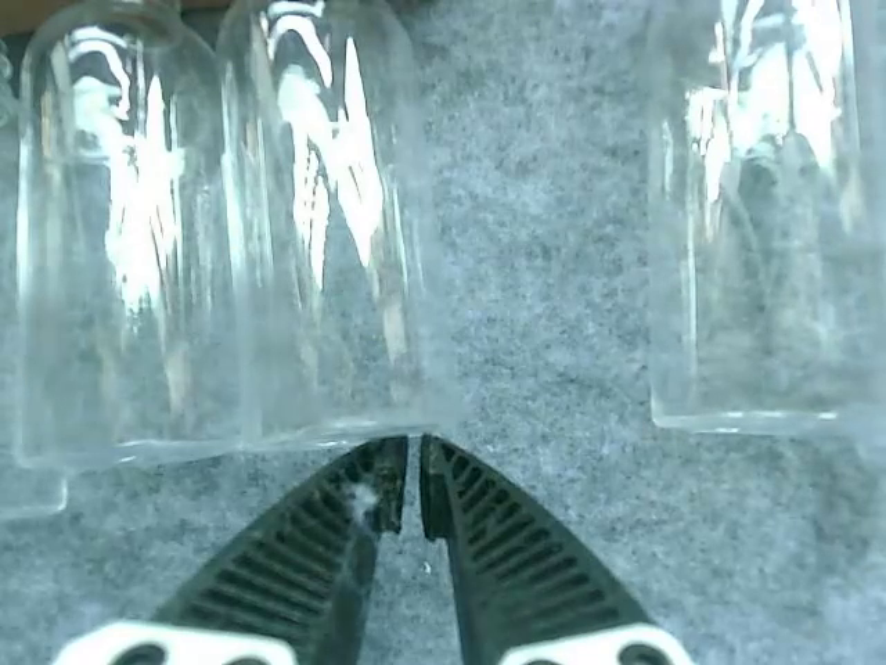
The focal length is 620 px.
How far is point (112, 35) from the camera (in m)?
0.127
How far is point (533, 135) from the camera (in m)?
0.148
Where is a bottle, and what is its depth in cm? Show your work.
Position in the image: (377, 326)
Endpoints: (230, 227), (431, 208)
Apparent size = √((431 − 230)² + (227 − 208)²) = 202 px
Physical size ≈ 4.7 cm
Distance from the camera = focal length × physical size / apparent size = 620 × 4.7 / 202 = 14.4 cm
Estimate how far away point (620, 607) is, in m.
0.084
